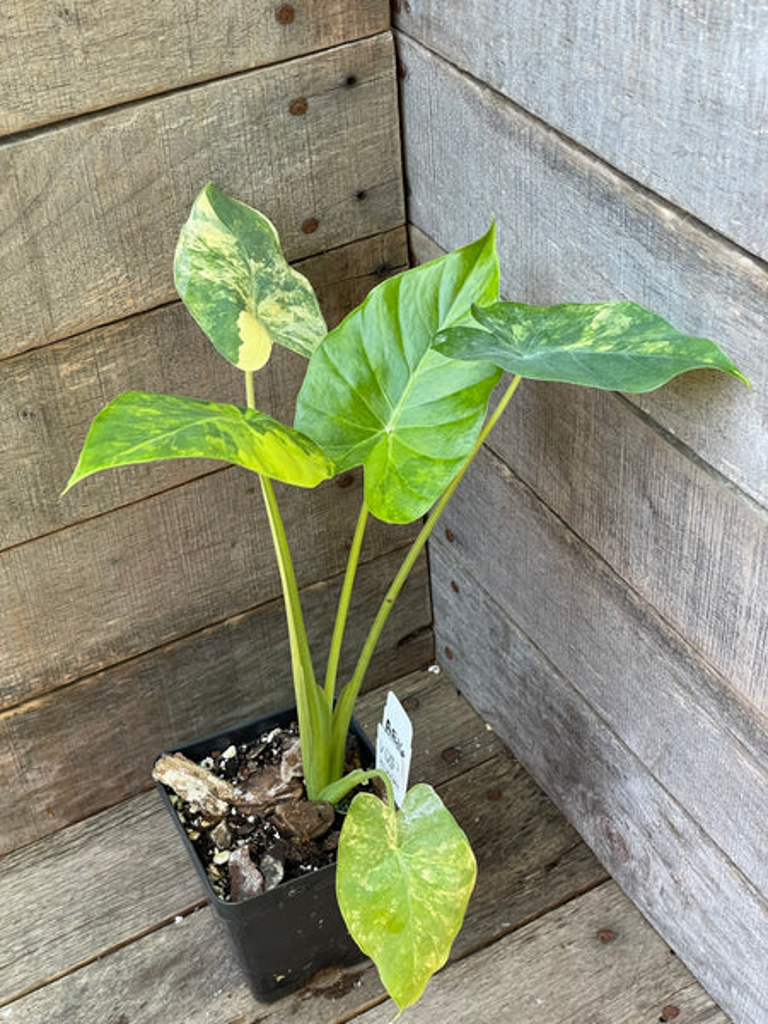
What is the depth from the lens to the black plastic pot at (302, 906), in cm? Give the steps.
Opposite edges: (269, 715), (267, 1003)
Actual size across the view ≈ 28.3 cm
Size in pixels = sqrt((269 - 267)^2 + (1003 - 715)^2) = 288 px
Focal length ≈ 1250 px
Depth = focal length * actual size / size in pixels = 1250 * 28.3 / 288 = 122.8 cm
